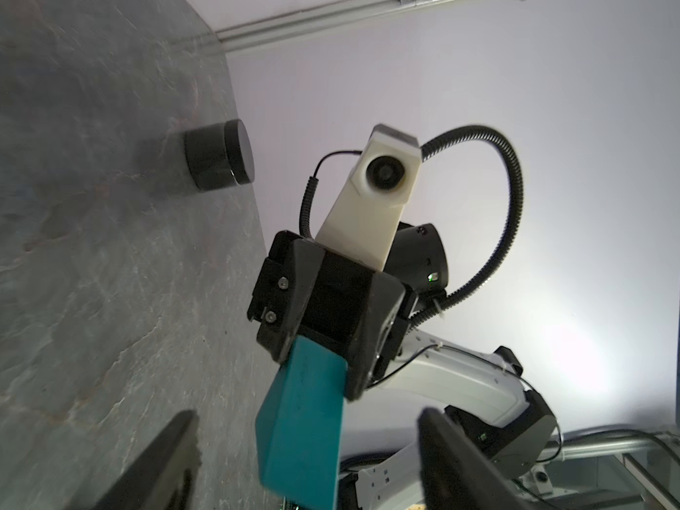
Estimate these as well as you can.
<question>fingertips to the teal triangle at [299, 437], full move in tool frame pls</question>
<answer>0.001 meters left, 0.022 meters down, 0.011 meters forward</answer>
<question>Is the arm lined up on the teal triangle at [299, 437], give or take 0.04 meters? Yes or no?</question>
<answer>Yes</answer>
